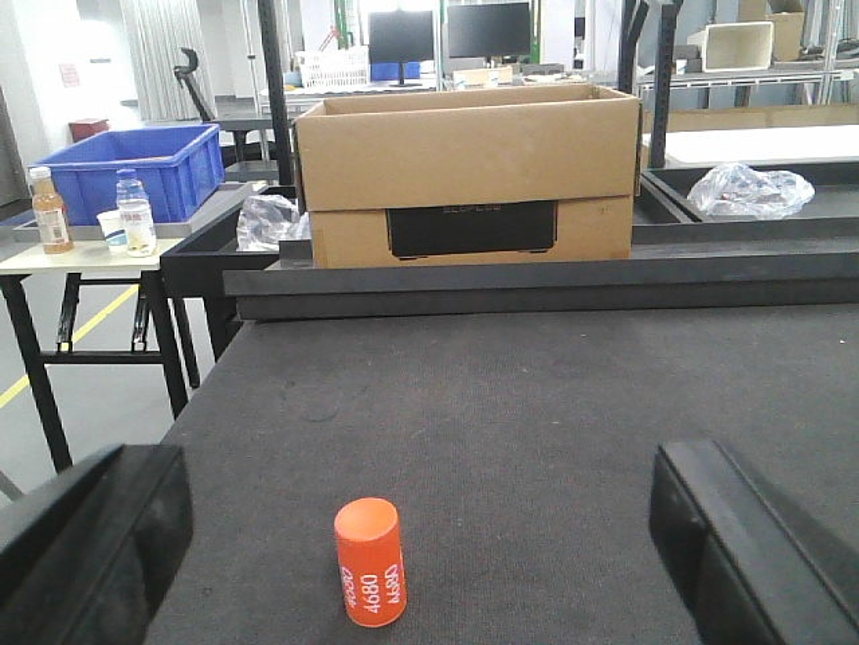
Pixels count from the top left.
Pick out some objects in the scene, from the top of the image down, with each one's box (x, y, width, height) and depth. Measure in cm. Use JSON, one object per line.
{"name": "brown cardboard box", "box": [295, 85, 345, 182], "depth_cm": 90.6}
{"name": "blue plastic crate", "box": [34, 124, 190, 102], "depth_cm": 157.4}
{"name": "clear plastic bag", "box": [689, 163, 126, 57], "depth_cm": 165.9}
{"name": "clear plastic bottle", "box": [30, 167, 44, 87], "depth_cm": 146.8}
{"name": "clear plastic bottle", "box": [117, 169, 40, 88], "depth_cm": 139.9}
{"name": "clear plastic bag", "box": [236, 195, 74, 56], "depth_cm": 148.1}
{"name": "blue white cup", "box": [97, 210, 31, 43], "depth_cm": 147.6}
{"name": "orange cylindrical can", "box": [334, 497, 73, 131], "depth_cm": 44.9}

